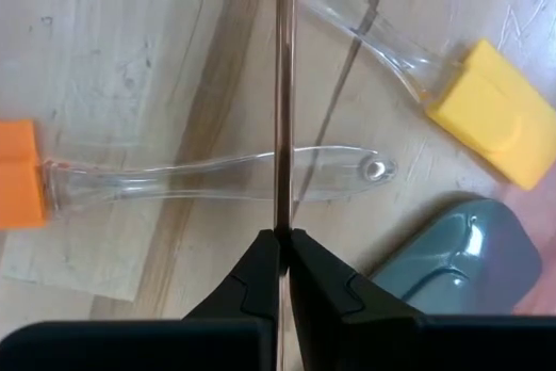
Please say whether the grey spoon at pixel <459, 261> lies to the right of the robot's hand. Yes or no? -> Yes.
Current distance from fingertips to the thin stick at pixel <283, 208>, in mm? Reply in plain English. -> The thin stick at pixel <283, 208> is located 14 mm from the end effector's fingertips.
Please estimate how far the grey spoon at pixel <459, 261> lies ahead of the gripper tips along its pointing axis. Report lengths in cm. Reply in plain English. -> To be level with the grey spoon at pixel <459, 261>, the gripper must still advance 2.2 cm.
